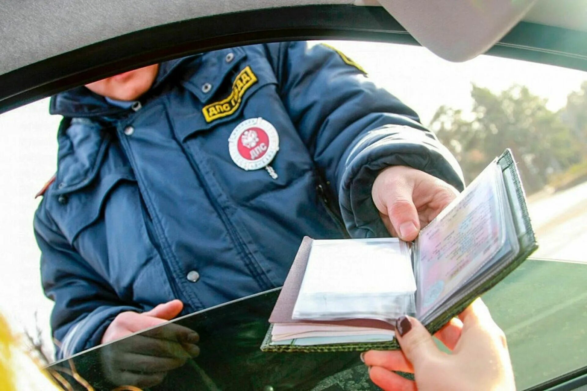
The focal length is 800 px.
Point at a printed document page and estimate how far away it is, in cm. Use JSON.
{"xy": [460, 241], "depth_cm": 60.2}
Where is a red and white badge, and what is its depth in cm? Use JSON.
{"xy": [254, 145], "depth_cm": 92.3}
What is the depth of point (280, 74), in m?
0.972
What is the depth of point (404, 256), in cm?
67.2
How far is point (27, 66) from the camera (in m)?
0.587
